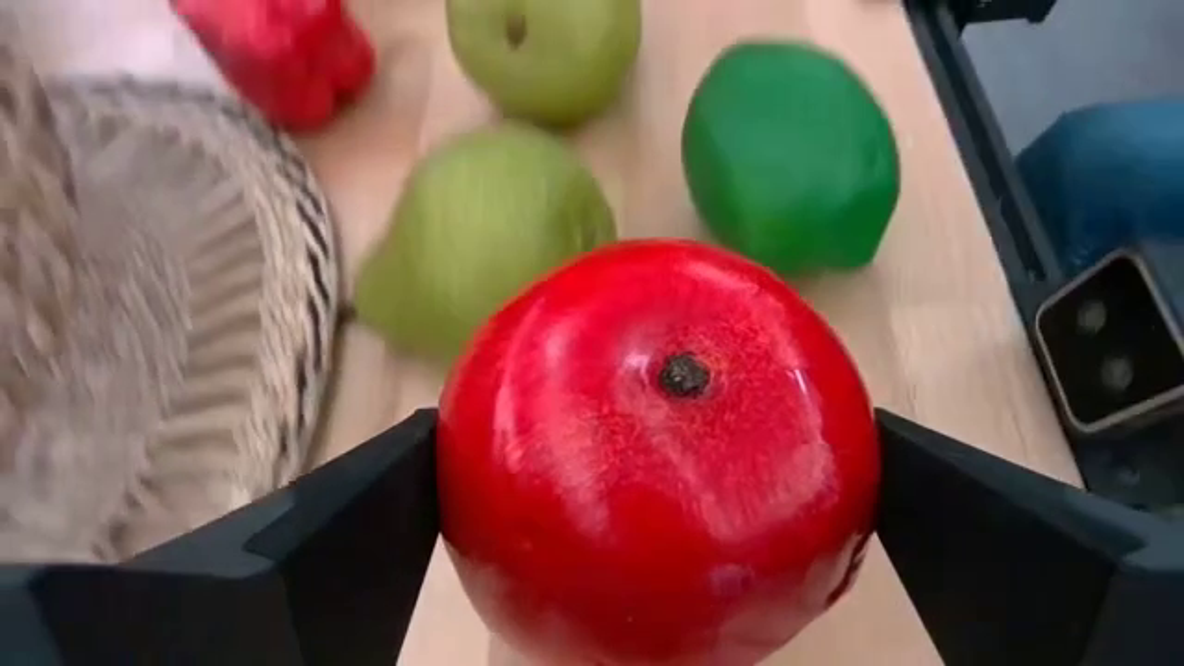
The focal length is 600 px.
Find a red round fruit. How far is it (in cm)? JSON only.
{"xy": [657, 444], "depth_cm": 7.9}
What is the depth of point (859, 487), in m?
0.09
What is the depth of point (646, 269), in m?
0.09
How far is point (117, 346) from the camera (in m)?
0.23
